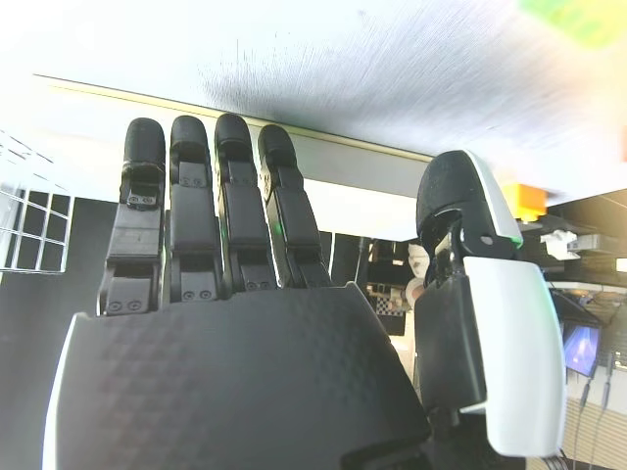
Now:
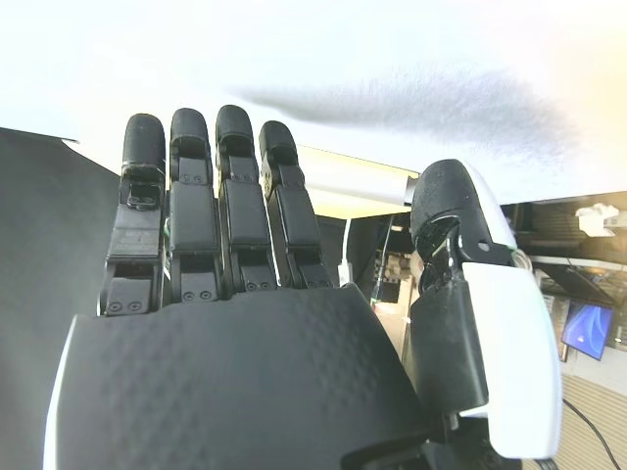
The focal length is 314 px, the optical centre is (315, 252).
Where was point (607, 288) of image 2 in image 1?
[595, 309]
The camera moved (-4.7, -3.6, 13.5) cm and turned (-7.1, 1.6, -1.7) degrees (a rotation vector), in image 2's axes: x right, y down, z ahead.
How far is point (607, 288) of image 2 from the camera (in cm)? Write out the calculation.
In image 1: (595, 309)
Lens distortion: too large to triangulate
Depth ~ 131.3 cm
